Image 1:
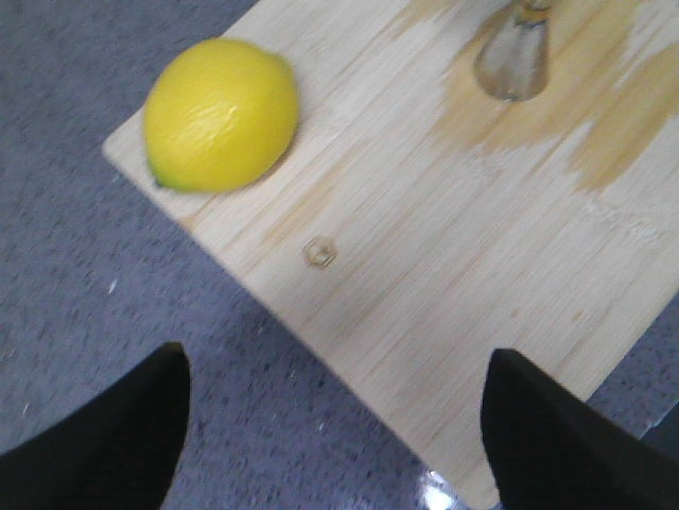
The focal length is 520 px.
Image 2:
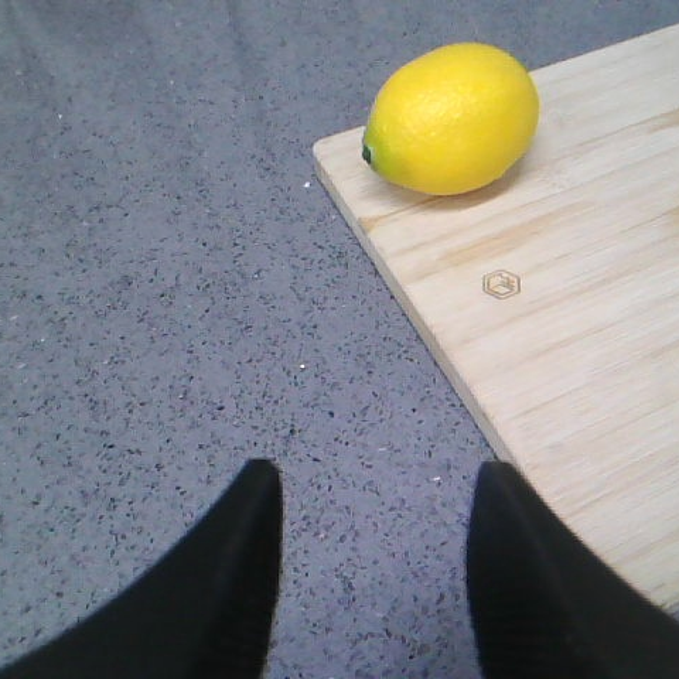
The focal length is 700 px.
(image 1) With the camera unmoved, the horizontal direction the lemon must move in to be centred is right.
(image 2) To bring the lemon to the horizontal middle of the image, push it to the left.
